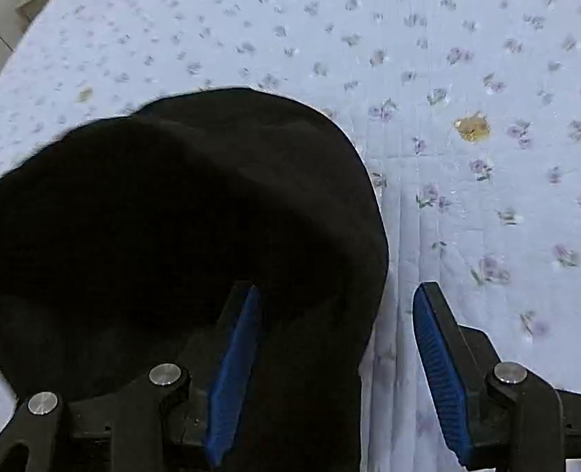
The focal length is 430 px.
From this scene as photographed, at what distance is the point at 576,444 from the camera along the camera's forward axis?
6.3cm

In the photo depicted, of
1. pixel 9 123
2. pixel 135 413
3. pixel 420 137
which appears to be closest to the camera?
pixel 135 413

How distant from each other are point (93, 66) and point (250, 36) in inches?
8.05

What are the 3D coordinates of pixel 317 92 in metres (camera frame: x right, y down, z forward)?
(0.017, -0.096, 0.277)

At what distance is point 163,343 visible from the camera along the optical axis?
18.9 cm

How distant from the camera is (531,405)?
0.066 meters

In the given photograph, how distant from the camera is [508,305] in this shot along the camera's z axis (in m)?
0.174

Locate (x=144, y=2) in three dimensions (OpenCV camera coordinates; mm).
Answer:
(-187, -276, 448)

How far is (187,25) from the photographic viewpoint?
38.1 centimetres

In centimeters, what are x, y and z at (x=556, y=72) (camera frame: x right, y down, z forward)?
(16.3, -9.8, 21.4)

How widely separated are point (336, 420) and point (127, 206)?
11.7cm

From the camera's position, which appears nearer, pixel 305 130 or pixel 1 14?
pixel 305 130

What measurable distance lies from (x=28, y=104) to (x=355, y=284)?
1.594ft

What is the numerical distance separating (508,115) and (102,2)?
0.556m

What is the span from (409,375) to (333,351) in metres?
0.048

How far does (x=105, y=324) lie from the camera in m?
0.197

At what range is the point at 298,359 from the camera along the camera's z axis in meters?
0.156

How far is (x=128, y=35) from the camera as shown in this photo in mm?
418

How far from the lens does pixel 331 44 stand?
0.964ft

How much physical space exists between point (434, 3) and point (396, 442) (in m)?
0.293

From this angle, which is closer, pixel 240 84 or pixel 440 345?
pixel 440 345

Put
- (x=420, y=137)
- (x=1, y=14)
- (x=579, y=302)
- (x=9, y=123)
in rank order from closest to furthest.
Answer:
(x=579, y=302)
(x=420, y=137)
(x=9, y=123)
(x=1, y=14)

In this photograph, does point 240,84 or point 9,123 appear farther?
point 9,123
